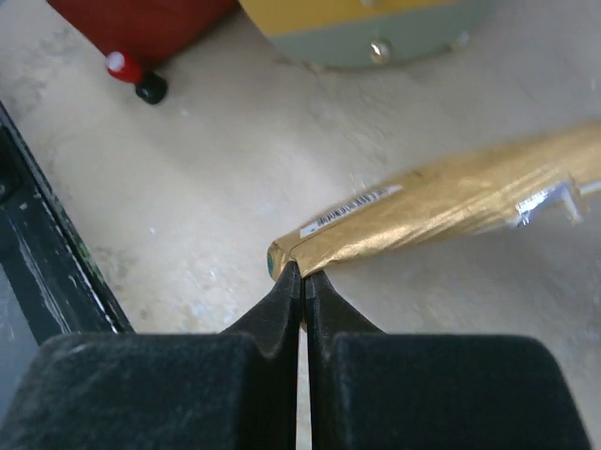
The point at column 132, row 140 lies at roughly 519 mm from the camera.
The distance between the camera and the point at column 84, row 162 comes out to 543 mm.
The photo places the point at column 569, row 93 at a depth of 355 mm.
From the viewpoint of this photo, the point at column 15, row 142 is 596 mm away.
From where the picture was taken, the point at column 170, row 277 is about 462 mm away.
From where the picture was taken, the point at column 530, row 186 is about 144 mm away.
